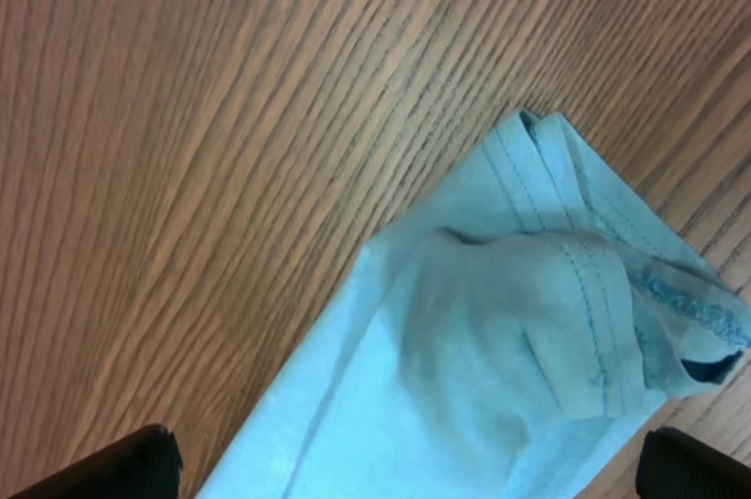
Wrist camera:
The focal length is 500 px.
Query: Checking alignment with the cloth at pixel x=529, y=314: does the arm go left or right?
Result: Right.
Query: Along the approach direction, how far is the cloth at pixel x=529, y=314 past the fingertips?
Result: 0.067 m.
